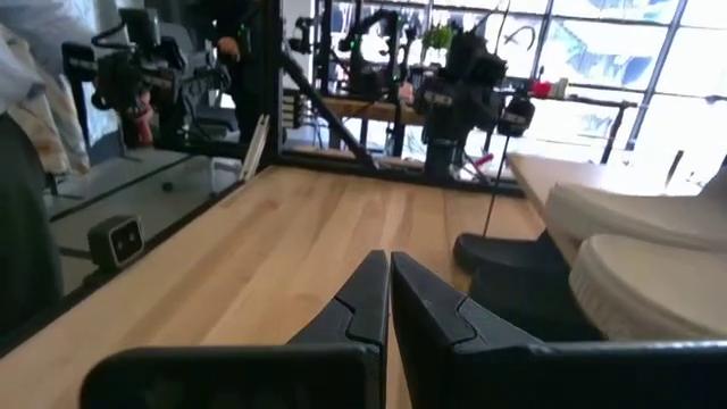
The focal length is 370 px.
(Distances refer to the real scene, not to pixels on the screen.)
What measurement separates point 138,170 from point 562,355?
3451mm

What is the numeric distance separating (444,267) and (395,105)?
137.3cm

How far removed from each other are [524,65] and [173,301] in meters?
4.638

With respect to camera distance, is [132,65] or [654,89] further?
[654,89]

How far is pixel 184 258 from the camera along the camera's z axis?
0.452 metres

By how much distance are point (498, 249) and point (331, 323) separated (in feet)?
1.485

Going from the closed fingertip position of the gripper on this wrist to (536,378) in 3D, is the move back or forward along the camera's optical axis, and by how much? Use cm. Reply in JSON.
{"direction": "back", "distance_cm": 7.4}

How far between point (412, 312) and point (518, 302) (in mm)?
346

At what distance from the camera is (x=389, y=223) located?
595mm

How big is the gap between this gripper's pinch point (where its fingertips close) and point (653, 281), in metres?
0.123

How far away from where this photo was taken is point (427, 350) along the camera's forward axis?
7.0cm

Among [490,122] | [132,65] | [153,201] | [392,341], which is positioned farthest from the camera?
[153,201]

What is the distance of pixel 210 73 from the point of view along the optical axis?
0.901 m

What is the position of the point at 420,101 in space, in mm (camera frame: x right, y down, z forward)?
(93, -162, 582)

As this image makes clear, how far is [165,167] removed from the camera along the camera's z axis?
308.8 cm

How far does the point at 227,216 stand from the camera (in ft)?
1.857

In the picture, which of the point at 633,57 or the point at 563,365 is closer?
the point at 563,365

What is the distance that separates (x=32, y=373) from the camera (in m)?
0.288

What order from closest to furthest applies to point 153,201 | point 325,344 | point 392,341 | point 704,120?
point 325,344 < point 392,341 < point 153,201 < point 704,120

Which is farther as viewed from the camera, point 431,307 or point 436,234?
point 436,234

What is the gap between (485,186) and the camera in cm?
76.4

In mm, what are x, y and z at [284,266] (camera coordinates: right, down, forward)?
(-94, 75, 456)

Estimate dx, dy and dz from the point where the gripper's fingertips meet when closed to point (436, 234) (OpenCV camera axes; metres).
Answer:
(0.105, 0.027, 0.462)

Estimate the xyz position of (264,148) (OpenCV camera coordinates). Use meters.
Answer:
(-0.209, -0.122, 0.795)

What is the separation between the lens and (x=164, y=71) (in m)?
0.717

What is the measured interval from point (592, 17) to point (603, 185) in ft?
14.720

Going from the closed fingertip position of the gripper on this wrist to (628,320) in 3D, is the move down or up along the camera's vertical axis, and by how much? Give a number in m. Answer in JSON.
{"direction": "down", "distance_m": 0.028}
